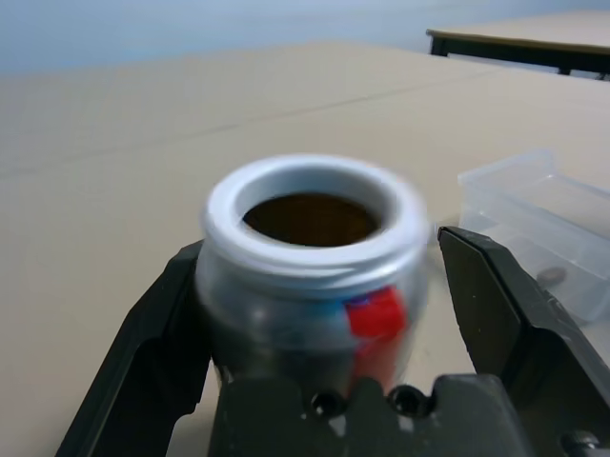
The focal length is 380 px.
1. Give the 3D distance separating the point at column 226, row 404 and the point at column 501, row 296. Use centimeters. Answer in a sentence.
A straight line from the point at column 226, row 404 to the point at column 501, row 296 would be 6.4 centimeters long.
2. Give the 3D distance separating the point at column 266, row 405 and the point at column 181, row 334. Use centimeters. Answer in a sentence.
A straight line from the point at column 266, row 405 to the point at column 181, row 334 would be 3.2 centimeters long.
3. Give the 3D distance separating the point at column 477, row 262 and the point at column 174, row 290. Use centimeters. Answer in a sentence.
A straight line from the point at column 477, row 262 to the point at column 174, row 290 would be 7.8 centimeters long.
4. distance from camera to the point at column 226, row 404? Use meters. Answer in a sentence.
The camera is separated from the point at column 226, row 404 by 0.061 meters.
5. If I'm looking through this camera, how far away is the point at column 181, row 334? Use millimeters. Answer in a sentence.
The camera sees the point at column 181, row 334 at a depth of 84 millimeters.
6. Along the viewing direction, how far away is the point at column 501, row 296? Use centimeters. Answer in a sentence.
Relative to the camera, the point at column 501, row 296 sits at a depth of 8.6 centimeters.
